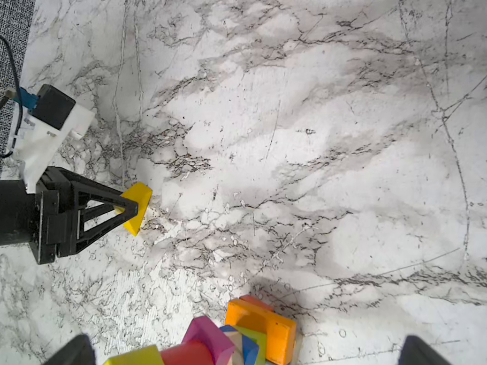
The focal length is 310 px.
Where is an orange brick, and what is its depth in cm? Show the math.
Location: (247, 316)
Edges: (226, 317), (293, 346)
Size in pixels = √((293 − 226)² + (346 − 317)²) = 73 px
Physical size ≈ 5.9 cm
Depth = focal length × physical size ÷ size in pixels = 310 × 5.9 ÷ 73 = 25.1 cm
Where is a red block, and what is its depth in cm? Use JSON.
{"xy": [187, 359], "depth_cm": 18.1}
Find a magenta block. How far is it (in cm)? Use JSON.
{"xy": [202, 331], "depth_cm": 20.2}
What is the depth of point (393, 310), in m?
0.223
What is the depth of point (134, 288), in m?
0.372
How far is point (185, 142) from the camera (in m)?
0.360
